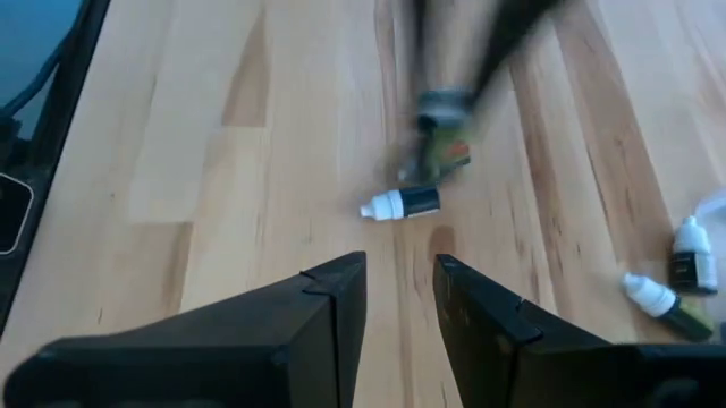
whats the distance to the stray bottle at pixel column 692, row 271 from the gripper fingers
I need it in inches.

8.0 in

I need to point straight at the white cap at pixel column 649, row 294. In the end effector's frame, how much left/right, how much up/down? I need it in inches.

right by 5.7 in / down by 2.5 in

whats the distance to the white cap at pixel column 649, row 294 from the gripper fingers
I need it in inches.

6.9 in

